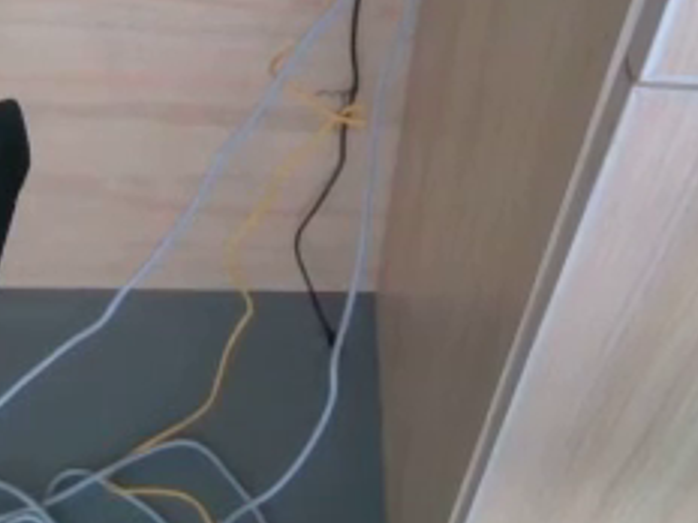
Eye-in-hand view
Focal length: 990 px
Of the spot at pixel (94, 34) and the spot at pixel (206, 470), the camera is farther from the spot at pixel (206, 470).
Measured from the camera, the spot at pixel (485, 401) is 57.3 cm away.
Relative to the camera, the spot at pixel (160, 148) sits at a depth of 96.7 cm.
